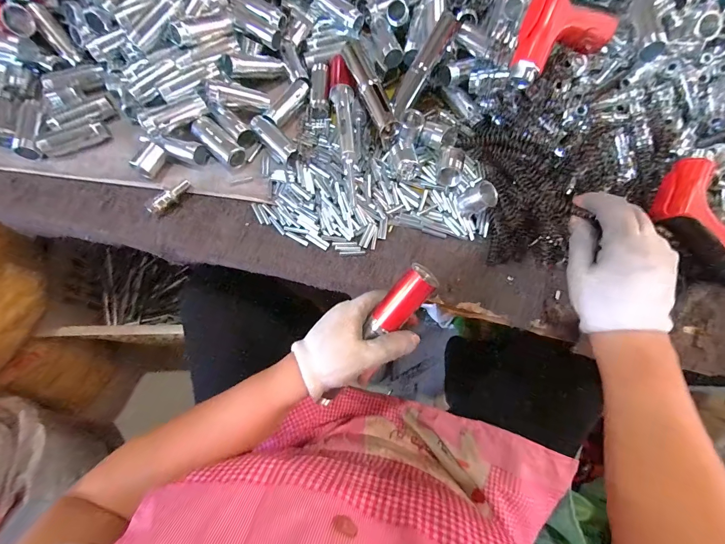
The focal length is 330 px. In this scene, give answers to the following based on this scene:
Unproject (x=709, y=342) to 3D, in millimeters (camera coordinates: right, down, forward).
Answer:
(361, 73, 343)

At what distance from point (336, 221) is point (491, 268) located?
0.18m

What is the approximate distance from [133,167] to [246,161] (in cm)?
12.3

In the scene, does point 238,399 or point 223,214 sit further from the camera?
point 223,214

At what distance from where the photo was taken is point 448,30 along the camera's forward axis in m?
0.37

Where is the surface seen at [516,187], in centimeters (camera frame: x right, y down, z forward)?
(17.5, -9.6, 37.6)

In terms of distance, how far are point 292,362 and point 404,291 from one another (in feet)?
0.38

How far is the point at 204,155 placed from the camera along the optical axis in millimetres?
388

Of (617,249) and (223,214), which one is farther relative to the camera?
(223,214)

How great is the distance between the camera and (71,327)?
2.006 feet

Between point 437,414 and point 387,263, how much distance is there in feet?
0.89

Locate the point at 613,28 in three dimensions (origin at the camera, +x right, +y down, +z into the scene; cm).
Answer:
(26.0, -25.3, 34.3)

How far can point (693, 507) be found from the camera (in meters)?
0.24

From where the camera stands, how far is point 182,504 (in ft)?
0.73

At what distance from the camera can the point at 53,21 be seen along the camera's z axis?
406 mm

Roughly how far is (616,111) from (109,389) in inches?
44.09

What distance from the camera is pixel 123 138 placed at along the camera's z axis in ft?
1.29

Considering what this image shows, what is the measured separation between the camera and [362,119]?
0.41 meters

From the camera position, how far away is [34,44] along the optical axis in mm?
405

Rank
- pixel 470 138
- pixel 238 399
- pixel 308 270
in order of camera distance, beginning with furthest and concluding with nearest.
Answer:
pixel 470 138 → pixel 308 270 → pixel 238 399

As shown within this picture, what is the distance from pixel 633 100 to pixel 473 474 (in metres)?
0.48

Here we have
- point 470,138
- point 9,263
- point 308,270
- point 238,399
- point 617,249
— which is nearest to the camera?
point 617,249

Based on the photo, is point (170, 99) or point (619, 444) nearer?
point (619, 444)
